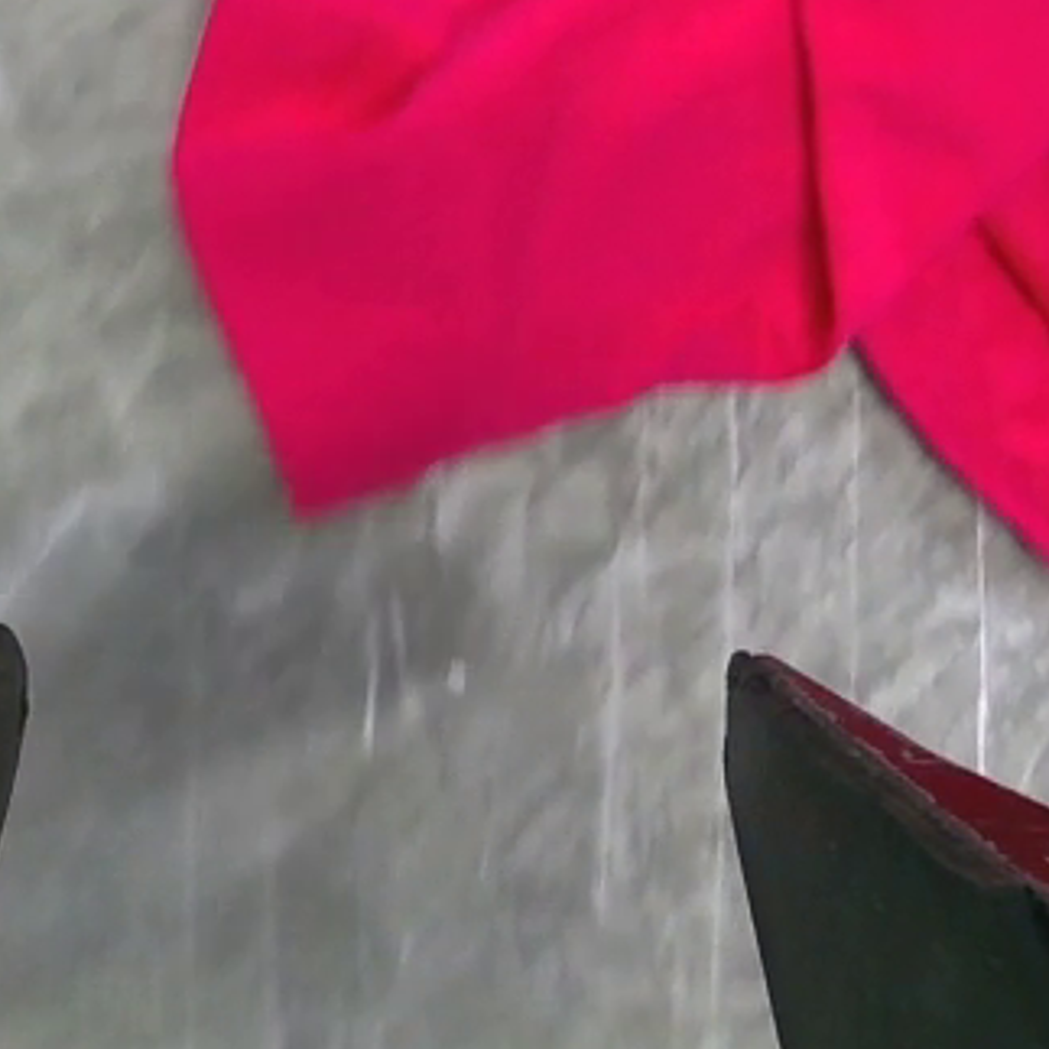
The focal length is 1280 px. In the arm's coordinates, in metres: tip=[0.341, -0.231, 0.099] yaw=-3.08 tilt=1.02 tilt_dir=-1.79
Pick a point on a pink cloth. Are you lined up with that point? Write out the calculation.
Pink cloth: at (839, 128)
Spot straight below the gripper: (190, 657)
Gap right in the picture ≈ 0.108 m
Gap up in the picture ≈ 0.101 m
Picture right, in the arm's axes = (cos(yaw), sin(yaw)) = (cos(-3.08), sin(-3.08)) = (-0.998, -0.062)
Picture up, in the arm's axes = (-sin(yaw), cos(yaw)) = (0.062, -0.998)
Move = gap right × picture right + gap up × picture up = 0.108 × (-0.998, -0.062) + 0.101 × (0.062, -0.998) = (-0.102, -0.107) m
Goal = tip + move = (0.341, -0.231) + (-0.102, -0.107) = (0.239, -0.338) m
Distance to move = √((-0.102)² + (-0.107)²) = 0.148 m
Lined up (within 0.02 m)? 0.148 ≥ 0.02, so no
